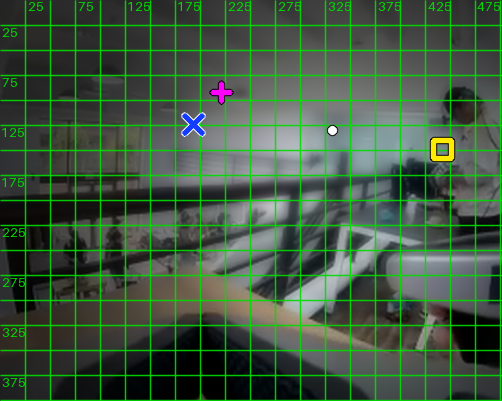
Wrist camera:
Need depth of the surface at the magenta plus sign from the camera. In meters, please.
6.53 m.

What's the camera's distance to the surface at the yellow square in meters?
5.03 m.

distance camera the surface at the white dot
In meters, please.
6.08 m.

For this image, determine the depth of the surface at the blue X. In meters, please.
6.79 m.

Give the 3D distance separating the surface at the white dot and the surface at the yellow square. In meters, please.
2.34 m.

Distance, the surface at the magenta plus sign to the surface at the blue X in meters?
1.13 m.

